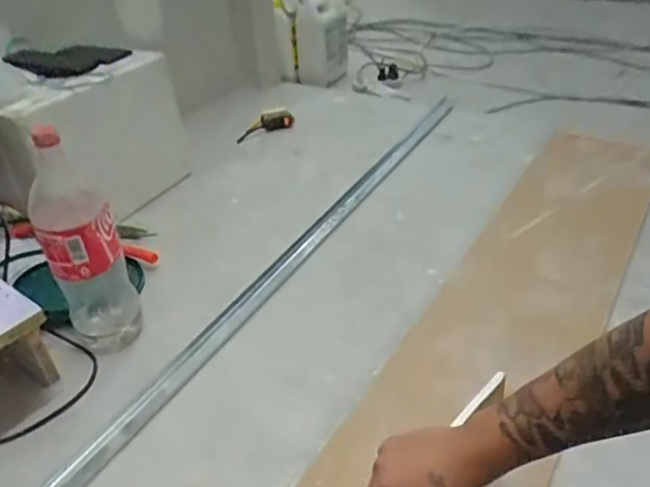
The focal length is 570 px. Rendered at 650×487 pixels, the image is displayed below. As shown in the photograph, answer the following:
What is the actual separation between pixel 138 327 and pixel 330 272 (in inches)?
13.28

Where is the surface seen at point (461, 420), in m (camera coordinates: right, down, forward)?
(0.135, 0.175, 0.566)

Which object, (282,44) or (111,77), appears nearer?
(111,77)

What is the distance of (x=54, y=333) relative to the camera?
88.9 centimetres

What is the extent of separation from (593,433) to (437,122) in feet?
3.363

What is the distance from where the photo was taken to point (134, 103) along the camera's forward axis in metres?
1.148

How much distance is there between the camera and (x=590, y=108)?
5.451 ft

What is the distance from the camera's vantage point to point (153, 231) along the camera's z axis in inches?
46.67

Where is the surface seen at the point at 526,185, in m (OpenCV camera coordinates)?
(0.390, -0.112, 1.109)

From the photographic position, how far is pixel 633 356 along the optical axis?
1.306 ft

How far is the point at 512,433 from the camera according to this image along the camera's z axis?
0.457m

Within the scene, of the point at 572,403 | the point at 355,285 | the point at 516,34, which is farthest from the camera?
the point at 516,34

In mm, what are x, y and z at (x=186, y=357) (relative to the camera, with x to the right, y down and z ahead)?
(-210, 172, 869)

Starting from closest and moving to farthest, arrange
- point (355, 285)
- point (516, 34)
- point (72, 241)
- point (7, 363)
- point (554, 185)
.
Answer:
point (72, 241) < point (7, 363) < point (355, 285) < point (554, 185) < point (516, 34)

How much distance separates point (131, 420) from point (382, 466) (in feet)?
1.449

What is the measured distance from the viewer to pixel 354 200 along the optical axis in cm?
122.8

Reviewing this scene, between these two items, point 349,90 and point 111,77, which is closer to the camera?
point 111,77

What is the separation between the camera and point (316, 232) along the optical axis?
1093mm

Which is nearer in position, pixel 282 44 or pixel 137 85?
pixel 137 85

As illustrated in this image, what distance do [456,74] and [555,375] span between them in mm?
1767

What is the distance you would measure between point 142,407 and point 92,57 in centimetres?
78.8

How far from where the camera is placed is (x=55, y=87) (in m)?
1.074

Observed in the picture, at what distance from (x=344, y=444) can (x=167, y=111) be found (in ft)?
2.836
